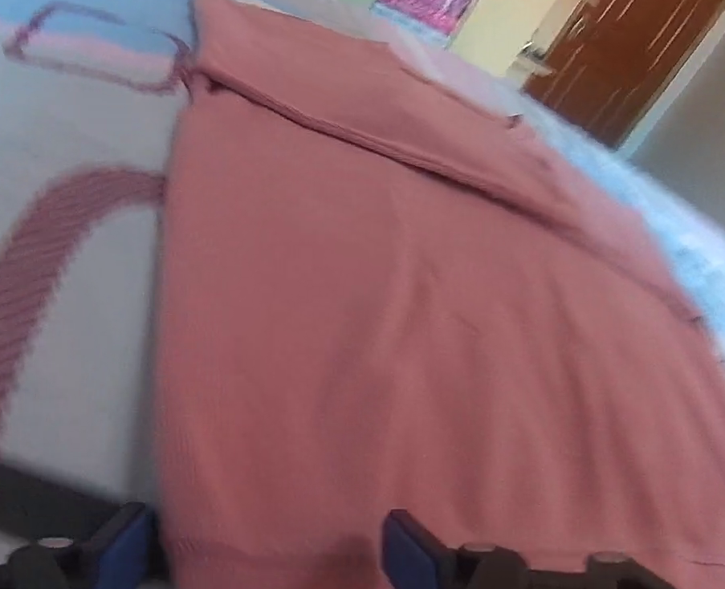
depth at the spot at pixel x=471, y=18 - 9 ft
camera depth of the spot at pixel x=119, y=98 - 1 ft
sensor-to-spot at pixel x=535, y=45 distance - 10 ft
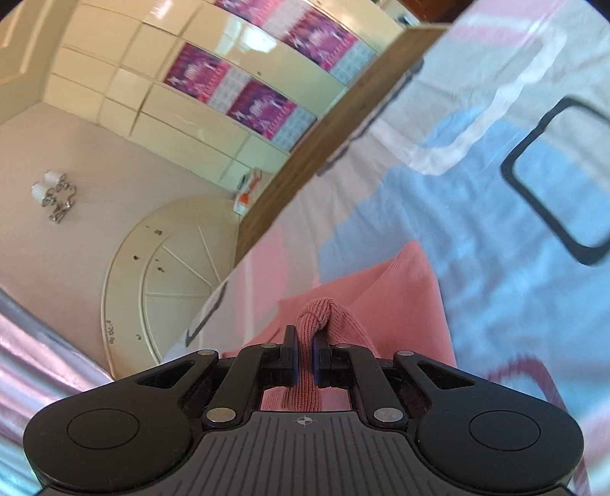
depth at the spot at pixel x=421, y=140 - 1 ft
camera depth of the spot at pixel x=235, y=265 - 6 ft
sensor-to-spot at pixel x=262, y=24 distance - 5 ft
